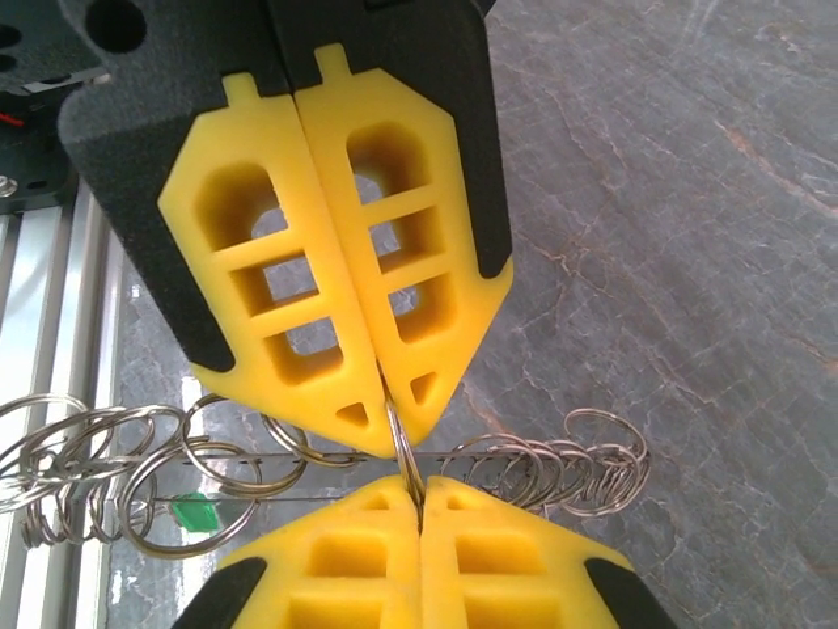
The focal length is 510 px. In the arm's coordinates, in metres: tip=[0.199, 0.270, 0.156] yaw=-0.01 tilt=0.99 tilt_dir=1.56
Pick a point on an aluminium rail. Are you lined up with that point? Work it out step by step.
Aluminium rail: at (54, 302)
Going straight down, the gripper lands at: (422, 566)
Offset right in the image ≈ -0.203 m
Offset up in the image ≈ 0.130 m
Image right, in the arm's axes = (cos(yaw), sin(yaw)) = (cos(-0.01), sin(-0.01)) = (1.000, -0.010)
Image up, in the arm's axes = (-sin(yaw), cos(yaw)) = (0.010, 1.000)
Move = offset right × image right + offset up × image up = -0.203 × (1.000, -0.010) + 0.130 × (0.010, 1.000) = (-0.202, 0.132) m
New position = tip + move = (0.199, 0.270) + (-0.202, 0.132) = (-0.003, 0.402) m
Length of the move = √((-0.202)² + 0.132²) = 0.241 m
Lined up (within 0.02 m)? 0.241 ≥ 0.02, so no
